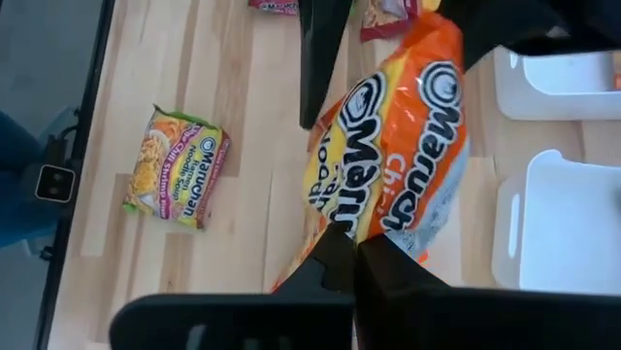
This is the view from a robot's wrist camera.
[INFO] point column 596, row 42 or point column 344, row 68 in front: Point column 596, row 42.
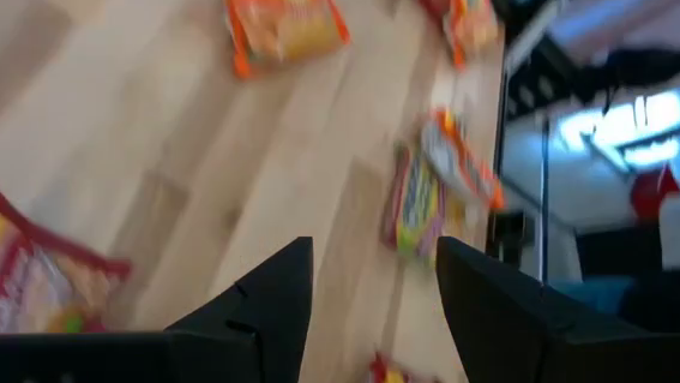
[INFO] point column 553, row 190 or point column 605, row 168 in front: Point column 553, row 190.
